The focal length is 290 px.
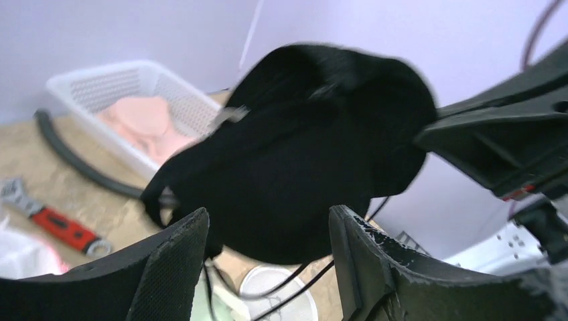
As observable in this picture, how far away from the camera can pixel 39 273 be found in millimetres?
324

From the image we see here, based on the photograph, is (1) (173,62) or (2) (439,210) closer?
(2) (439,210)

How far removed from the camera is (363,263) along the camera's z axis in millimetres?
101

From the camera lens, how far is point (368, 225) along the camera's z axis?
118mm

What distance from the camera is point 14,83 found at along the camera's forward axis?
0.546 m

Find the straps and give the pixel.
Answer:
[310, 284]

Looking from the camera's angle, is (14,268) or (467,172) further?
(14,268)

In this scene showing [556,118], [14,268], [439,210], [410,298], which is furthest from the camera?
[439,210]

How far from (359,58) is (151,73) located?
0.716m

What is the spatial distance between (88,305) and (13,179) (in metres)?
0.590

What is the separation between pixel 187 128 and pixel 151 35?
0.233 meters

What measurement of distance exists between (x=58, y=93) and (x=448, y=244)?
918 millimetres

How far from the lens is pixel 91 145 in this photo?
596 mm

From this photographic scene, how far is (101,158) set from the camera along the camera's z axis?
58.3 cm

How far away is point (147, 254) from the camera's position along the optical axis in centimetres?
8.6

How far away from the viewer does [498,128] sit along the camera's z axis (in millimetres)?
176

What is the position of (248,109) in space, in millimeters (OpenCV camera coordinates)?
(-22, -30, 161)

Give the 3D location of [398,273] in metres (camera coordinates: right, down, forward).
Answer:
(0.027, 0.027, 0.070)
